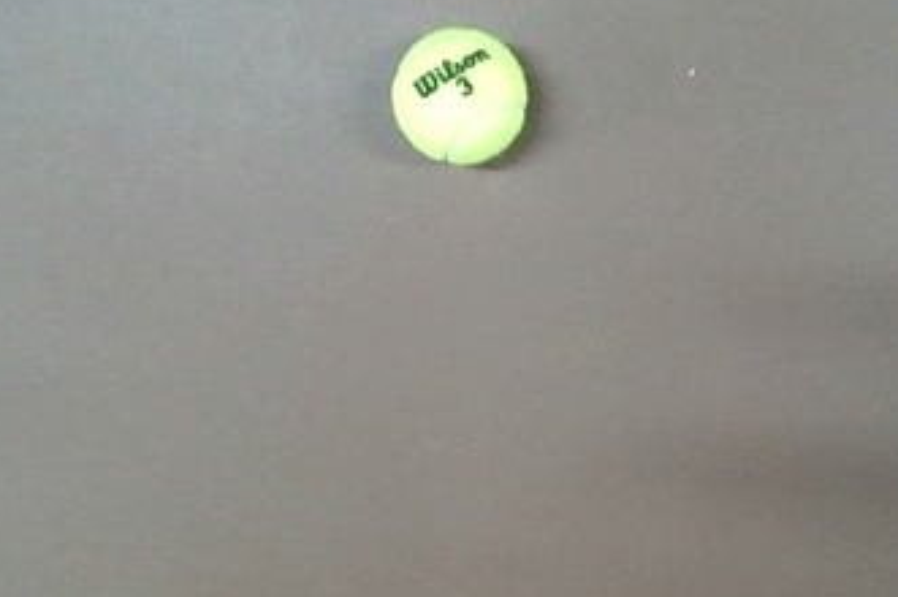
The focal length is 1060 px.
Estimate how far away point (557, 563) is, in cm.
62.5
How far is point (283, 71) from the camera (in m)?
0.577
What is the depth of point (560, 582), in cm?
62.8
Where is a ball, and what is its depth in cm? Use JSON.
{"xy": [462, 96], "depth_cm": 51.4}
